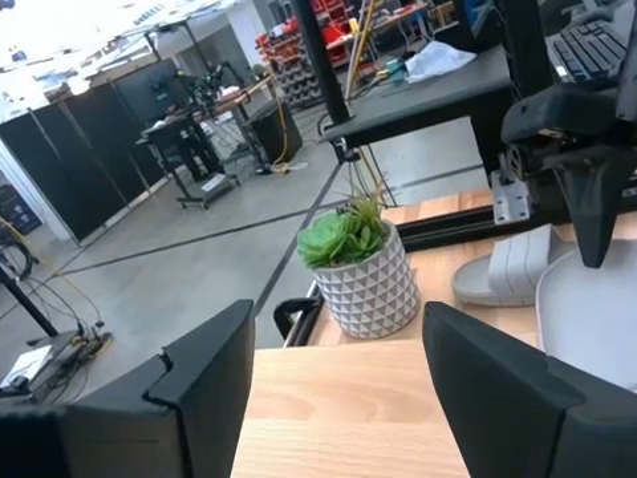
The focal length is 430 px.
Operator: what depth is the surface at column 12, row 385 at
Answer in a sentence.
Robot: From the viewpoint of this photo, the surface at column 12, row 385 is 101.3 inches away.
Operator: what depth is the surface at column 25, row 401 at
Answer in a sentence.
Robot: From the viewpoint of this photo, the surface at column 25, row 401 is 94.2 inches away.
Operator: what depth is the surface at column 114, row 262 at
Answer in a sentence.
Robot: From the viewpoint of this photo, the surface at column 114, row 262 is 162.7 inches away.
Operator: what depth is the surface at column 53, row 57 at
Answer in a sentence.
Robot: From the viewpoint of this photo, the surface at column 53, row 57 is 176.6 inches away.
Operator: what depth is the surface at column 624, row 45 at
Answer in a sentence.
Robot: From the viewpoint of this photo, the surface at column 624, row 45 is 35.4 inches away.
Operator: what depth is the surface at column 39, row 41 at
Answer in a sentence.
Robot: From the viewpoint of this photo, the surface at column 39, row 41 is 171.9 inches away.
